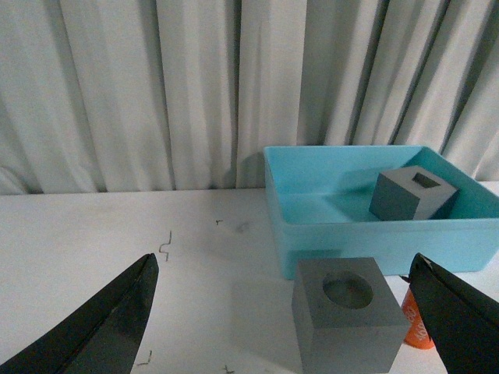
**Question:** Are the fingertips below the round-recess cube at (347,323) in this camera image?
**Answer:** No.

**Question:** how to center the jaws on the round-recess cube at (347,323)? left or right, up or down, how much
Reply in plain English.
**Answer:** 8.1 cm right and 17.6 cm down, then it's aligned.

